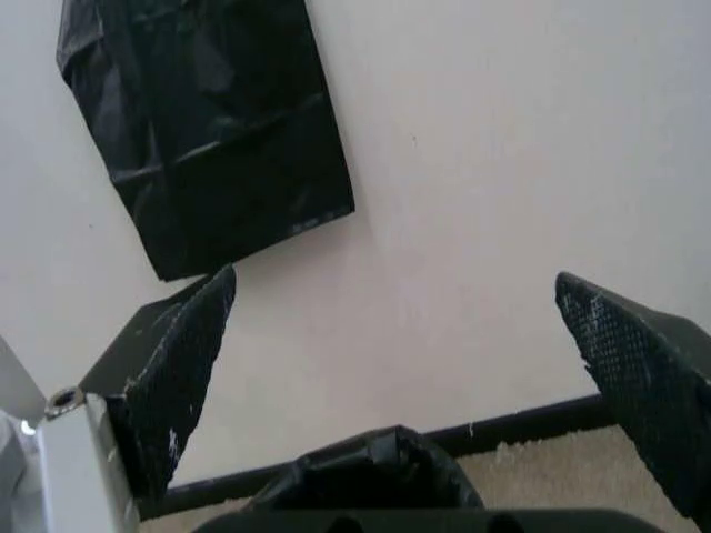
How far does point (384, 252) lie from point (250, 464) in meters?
0.459

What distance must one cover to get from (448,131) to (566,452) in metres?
0.463

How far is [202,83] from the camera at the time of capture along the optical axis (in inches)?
16.78

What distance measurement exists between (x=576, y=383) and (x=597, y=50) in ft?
1.285

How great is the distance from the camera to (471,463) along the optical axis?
648mm

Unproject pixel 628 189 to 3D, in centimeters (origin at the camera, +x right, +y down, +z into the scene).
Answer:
(36.8, -7.6, 46.9)

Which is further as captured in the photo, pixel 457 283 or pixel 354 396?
pixel 354 396

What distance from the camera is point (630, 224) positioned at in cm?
48.7

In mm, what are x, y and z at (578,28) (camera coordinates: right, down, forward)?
(261, -204, 407)

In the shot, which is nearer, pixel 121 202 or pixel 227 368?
pixel 121 202

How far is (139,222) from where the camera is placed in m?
0.495

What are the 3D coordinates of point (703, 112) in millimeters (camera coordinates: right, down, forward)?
(427, -138, 429)

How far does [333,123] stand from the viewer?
17.51 inches

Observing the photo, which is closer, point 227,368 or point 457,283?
point 457,283

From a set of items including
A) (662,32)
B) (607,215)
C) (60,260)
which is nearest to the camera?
(662,32)

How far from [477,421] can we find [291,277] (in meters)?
0.383

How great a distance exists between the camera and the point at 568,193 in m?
0.479

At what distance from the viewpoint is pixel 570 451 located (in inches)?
23.71

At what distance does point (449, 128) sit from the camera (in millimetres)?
460

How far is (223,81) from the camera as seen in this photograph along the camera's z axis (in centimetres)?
42.6

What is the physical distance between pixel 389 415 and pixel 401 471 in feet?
1.012

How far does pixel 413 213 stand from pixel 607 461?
1.455 ft

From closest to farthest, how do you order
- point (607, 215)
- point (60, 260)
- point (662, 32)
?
point (662, 32), point (607, 215), point (60, 260)
